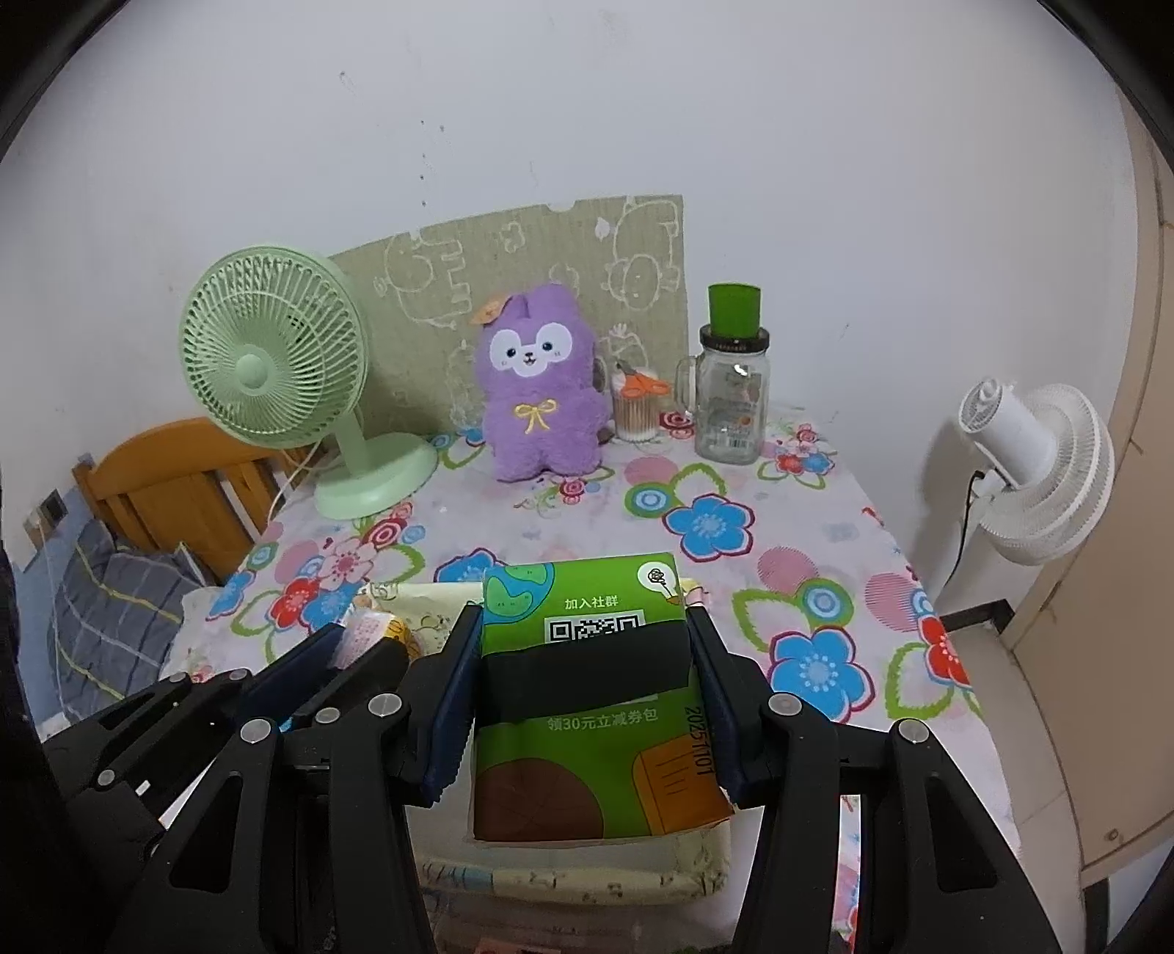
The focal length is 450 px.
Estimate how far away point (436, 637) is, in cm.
25.4
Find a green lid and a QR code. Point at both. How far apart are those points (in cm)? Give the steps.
Green lid: pixel (735, 306), depth: about 37.4 cm
QR code: pixel (560, 627), depth: about 10.1 cm
Offset across the image: about 25.6 cm
Depth offset = 37.4 - 10.1 = 27.3 cm
Total distance = sqrt(offset across the image^2 + depth offset^2) = sqrt(25.6^2 + 27.3^2) = 37.4 cm
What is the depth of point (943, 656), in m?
0.241
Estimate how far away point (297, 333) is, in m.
0.312
